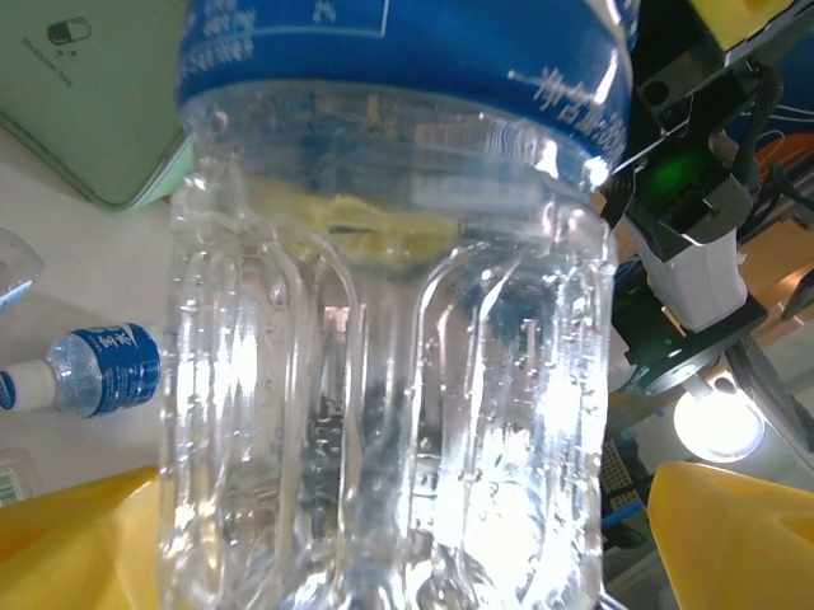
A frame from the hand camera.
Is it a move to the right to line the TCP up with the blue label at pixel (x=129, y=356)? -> no
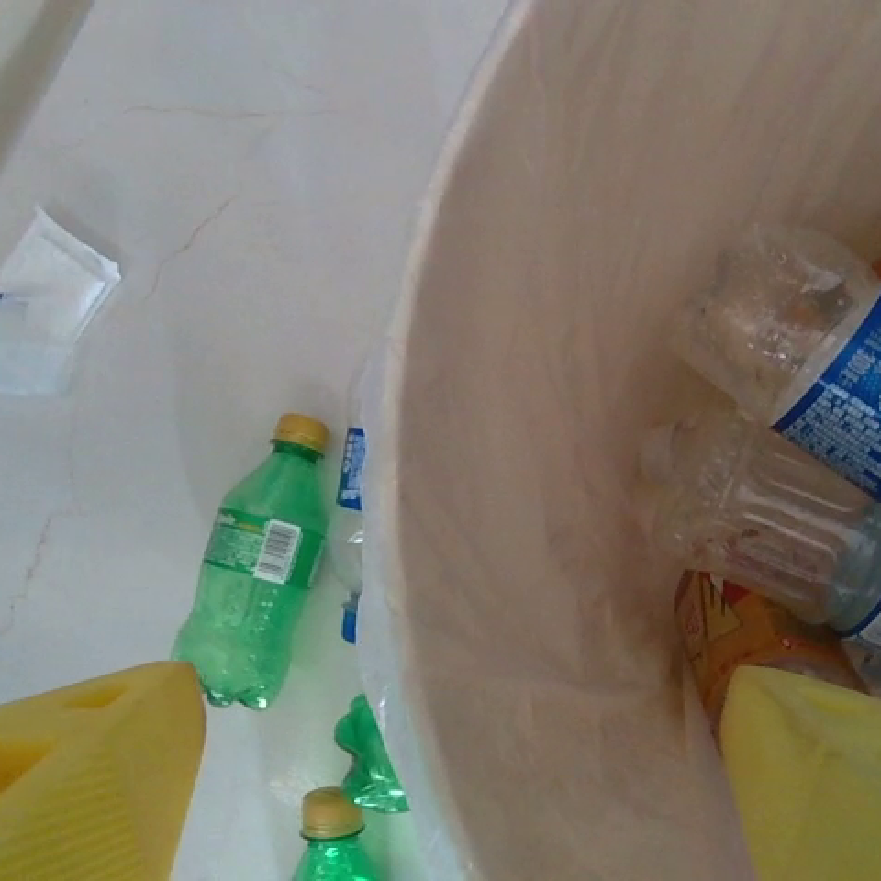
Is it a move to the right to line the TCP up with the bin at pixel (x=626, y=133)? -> yes
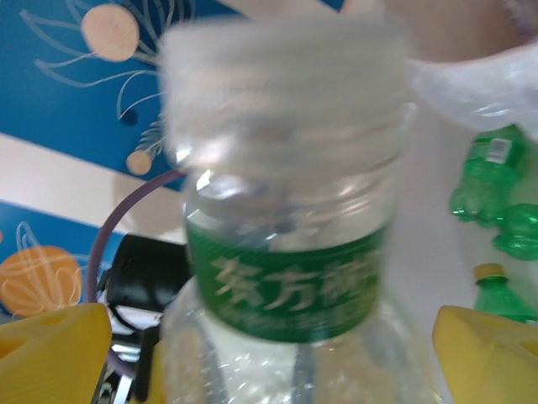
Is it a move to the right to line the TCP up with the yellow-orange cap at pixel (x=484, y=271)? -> yes
